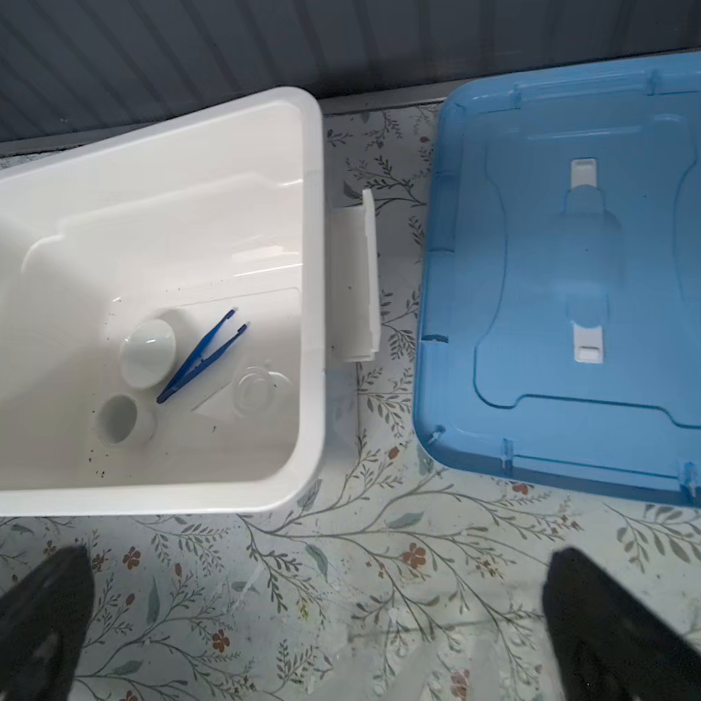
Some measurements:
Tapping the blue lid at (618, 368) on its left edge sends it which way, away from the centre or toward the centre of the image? Away from the centre.
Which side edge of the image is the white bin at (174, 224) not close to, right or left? Right.
